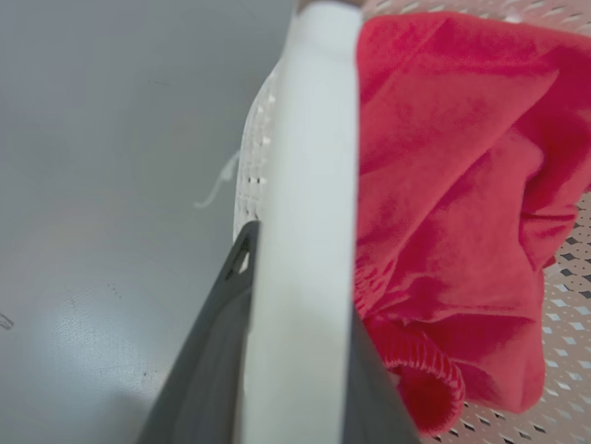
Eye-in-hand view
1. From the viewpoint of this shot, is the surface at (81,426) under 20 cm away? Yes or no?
No
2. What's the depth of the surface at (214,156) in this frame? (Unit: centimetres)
29.9 cm or so.
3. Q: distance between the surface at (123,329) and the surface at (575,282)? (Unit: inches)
Straight line: 14.2 in.
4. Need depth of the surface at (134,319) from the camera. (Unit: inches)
I'd estimate 11.8 in.
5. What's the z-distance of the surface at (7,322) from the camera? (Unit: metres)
Approximately 0.256 m.
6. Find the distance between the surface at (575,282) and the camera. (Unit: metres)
It's about 0.241 m away.
